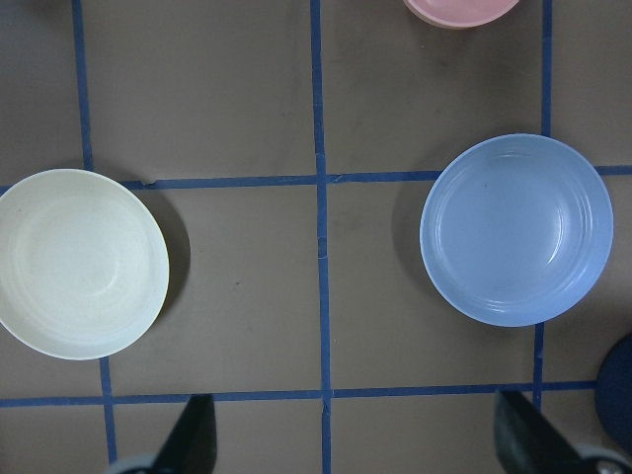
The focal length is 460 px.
Q: The blue plate located at (516, 227) would end up on which side, right or left, if the picture were turned through 180°?
A: left
Q: If this photo were cut into a left photo and a right photo, which one, right or left, would the white plate located at (84, 261) mostly be missing from?
A: right
